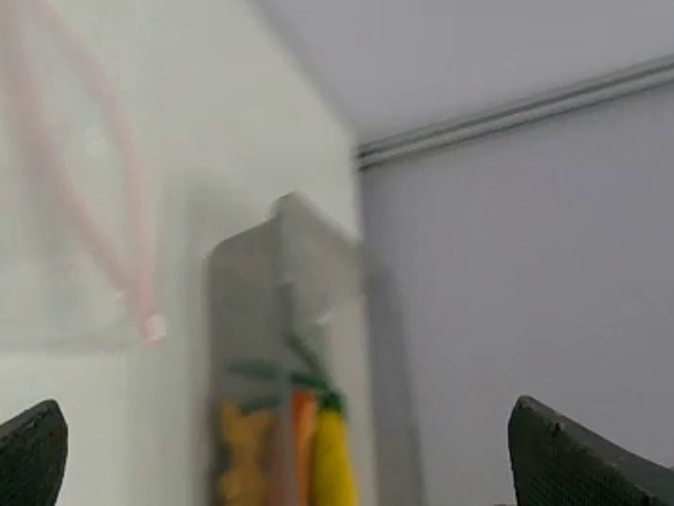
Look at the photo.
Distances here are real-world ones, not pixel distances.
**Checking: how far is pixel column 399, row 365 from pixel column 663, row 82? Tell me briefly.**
They're about 19.9 inches apart.

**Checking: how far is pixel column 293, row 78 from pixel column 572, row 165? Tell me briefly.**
They're about 15.6 inches apart.

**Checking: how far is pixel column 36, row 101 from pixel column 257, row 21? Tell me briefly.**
They're about 16.6 inches apart.

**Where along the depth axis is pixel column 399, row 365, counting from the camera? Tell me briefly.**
Close to 39.5 inches.

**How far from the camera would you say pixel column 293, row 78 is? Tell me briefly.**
It's about 36.1 inches away.

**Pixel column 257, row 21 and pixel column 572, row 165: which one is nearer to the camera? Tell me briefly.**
Pixel column 257, row 21 is nearer the lens.

